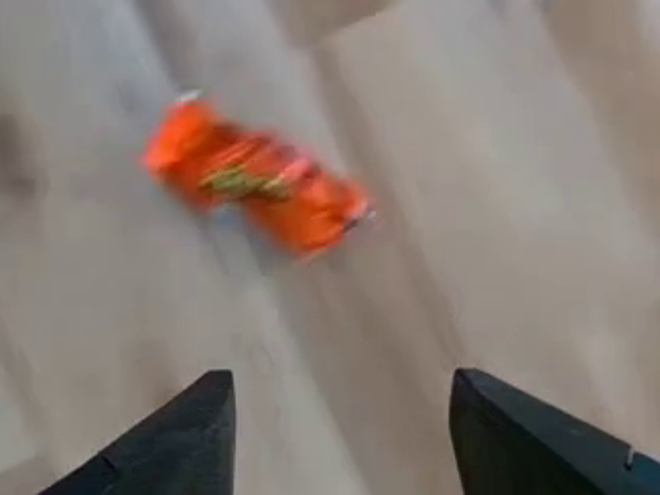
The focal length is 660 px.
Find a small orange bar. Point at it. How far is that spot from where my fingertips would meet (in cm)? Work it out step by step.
Where the fingertips would meet: pixel (355, 396), depth ~ 10.9 cm
Small orange bar: pixel (222, 163), depth ~ 21.6 cm
Ahead = object depth - fingertip depth = 21.6 - 10.9 = 10.7 cm
Right of the fingertips ~ -3.3 cm
Down from the fingertips ~ -5.8 cm
Total distance = sqrt(ahead**2 + right**2 + down**2) = sqrt(10.7**2 + (-3.3)**2 + (-5.8)**2) = 12.6 cm
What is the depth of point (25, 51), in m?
0.238
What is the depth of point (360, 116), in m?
0.235
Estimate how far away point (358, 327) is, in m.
0.229
